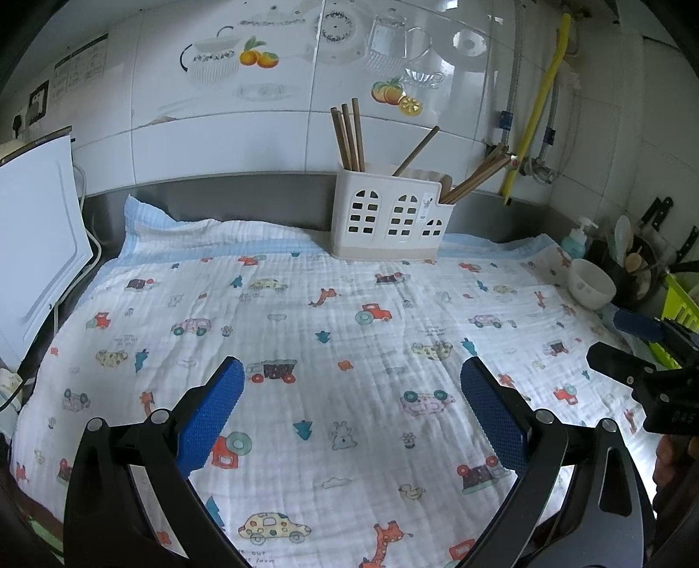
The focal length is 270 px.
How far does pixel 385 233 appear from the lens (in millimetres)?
407

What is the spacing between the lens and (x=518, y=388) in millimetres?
244

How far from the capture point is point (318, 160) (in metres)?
0.430

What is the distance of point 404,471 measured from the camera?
175 mm

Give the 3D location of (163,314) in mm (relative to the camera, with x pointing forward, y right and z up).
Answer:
(274, -230, -37)

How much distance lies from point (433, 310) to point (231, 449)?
0.938ft

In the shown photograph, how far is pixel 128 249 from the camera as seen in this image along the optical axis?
37.4 cm

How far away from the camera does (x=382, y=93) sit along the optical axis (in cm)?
37.6

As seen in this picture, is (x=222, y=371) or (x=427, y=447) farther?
(x=427, y=447)

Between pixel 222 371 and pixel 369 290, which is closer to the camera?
pixel 222 371

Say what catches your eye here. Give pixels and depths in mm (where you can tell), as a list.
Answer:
- white bowl (590,284)
- white appliance (35,254)
- soap pump bottle (576,241): 450 mm
- white utensil holder (387,219): 391 mm
- green rack (682,306)
- printed cloth (332,350): 273 mm

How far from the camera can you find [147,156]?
336 millimetres

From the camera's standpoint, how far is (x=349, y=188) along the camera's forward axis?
1.156 feet

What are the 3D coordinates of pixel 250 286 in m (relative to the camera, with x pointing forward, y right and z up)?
(0.340, -0.131, -0.003)

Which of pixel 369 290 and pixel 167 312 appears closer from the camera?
pixel 167 312

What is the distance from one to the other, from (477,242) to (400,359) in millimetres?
399

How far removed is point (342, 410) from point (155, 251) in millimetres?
407

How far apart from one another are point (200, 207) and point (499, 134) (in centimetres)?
61.3
